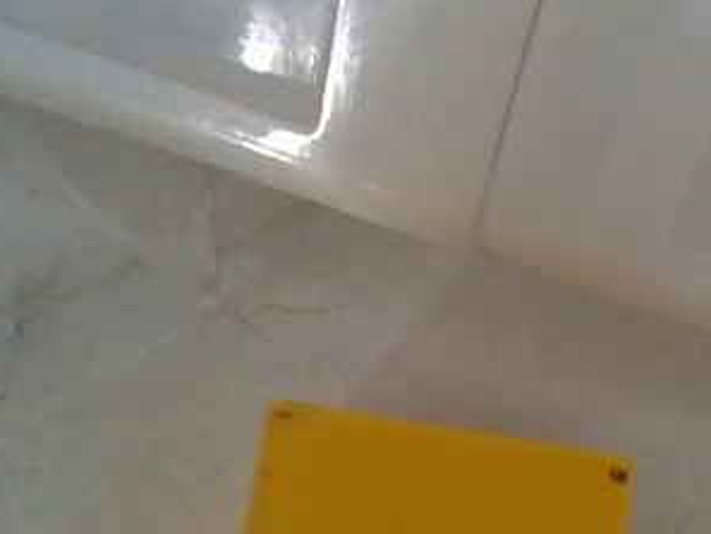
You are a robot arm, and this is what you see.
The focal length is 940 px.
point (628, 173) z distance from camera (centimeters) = 7.4
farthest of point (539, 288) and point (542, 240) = point (539, 288)
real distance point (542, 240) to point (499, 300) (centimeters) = 3.2
